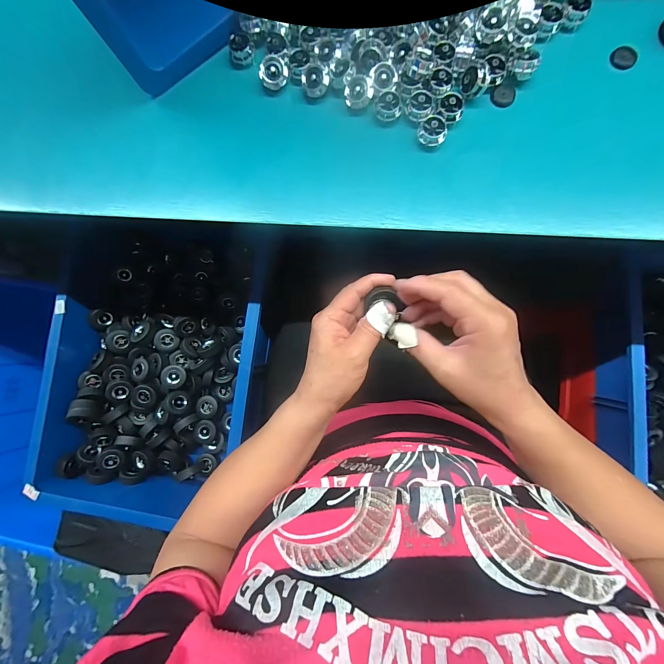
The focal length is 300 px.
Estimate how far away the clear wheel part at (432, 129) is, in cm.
27.4
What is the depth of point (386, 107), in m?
0.270
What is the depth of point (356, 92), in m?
0.273
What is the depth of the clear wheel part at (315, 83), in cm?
28.4
